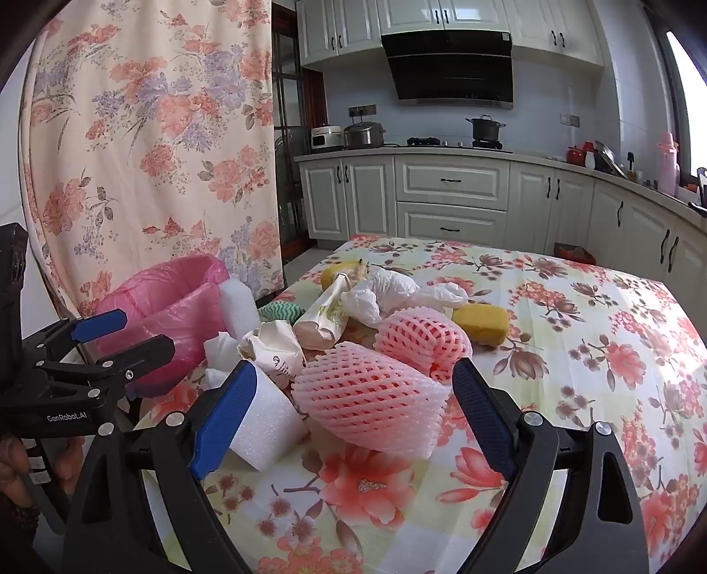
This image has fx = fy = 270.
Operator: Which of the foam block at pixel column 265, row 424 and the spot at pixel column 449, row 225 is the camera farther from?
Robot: The spot at pixel column 449, row 225.
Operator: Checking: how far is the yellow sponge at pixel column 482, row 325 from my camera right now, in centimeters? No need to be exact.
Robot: Approx. 27 centimeters.
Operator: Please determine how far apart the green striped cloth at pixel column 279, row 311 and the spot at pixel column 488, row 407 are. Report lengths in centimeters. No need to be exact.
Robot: Approx. 29 centimeters.
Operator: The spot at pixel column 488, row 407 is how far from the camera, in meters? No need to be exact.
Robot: Approx. 0.08 meters.
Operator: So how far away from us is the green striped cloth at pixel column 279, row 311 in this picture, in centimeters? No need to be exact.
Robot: Approx. 33 centimeters.
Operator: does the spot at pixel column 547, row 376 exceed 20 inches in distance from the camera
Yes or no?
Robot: No.
